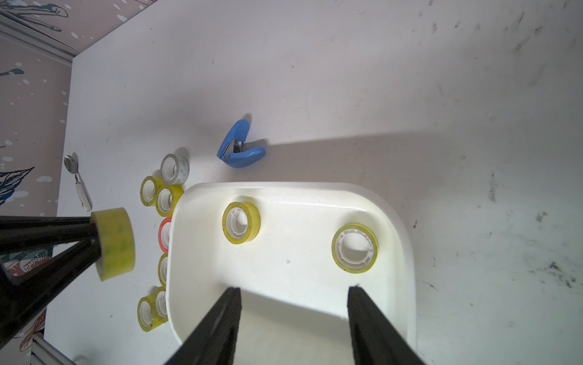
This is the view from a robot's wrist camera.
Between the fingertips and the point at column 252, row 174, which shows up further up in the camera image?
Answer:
the point at column 252, row 174
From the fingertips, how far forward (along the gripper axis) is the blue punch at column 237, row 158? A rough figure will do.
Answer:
~18 centimetres
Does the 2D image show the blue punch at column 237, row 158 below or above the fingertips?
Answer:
above
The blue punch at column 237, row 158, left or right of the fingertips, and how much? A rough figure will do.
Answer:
left: 7 centimetres
